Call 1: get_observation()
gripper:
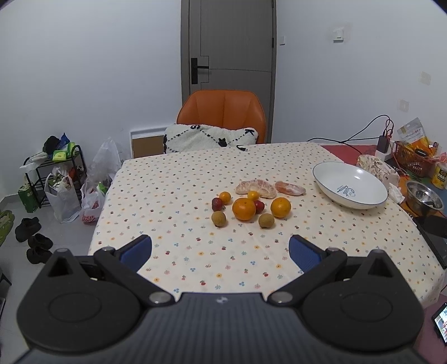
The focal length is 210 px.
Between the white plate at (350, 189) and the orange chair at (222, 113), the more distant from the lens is the orange chair.
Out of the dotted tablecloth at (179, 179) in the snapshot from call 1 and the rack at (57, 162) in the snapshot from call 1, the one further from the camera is the rack.
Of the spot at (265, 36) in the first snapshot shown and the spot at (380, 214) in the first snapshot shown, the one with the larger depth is the spot at (265, 36) in the first snapshot shown.
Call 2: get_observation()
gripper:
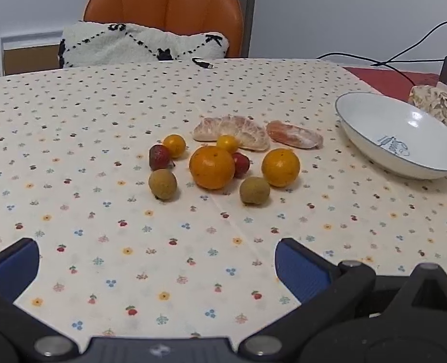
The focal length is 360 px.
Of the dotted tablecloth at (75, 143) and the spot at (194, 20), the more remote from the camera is the spot at (194, 20).
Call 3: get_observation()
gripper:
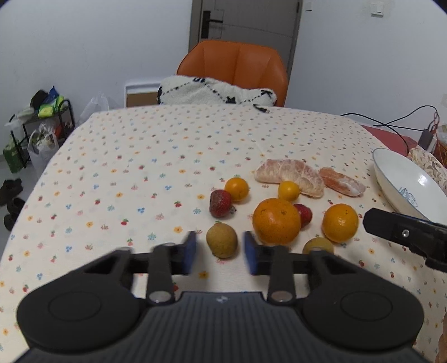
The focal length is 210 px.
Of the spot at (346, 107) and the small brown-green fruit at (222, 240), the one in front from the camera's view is the small brown-green fruit at (222, 240).
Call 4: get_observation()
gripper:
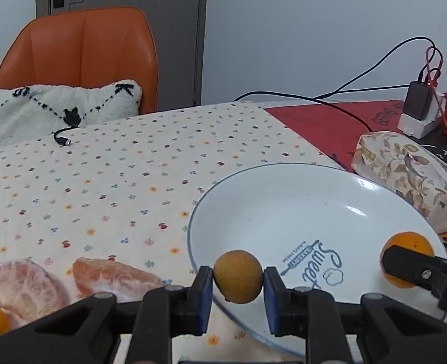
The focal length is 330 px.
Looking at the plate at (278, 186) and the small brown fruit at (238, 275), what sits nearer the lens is the small brown fruit.
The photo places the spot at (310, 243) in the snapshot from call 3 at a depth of 6.3 inches.
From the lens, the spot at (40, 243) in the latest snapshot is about 9.9 inches away.
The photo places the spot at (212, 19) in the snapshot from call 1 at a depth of 53.4 inches.
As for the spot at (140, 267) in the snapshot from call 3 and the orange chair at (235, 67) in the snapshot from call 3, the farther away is the orange chair at (235, 67) in the snapshot from call 3.
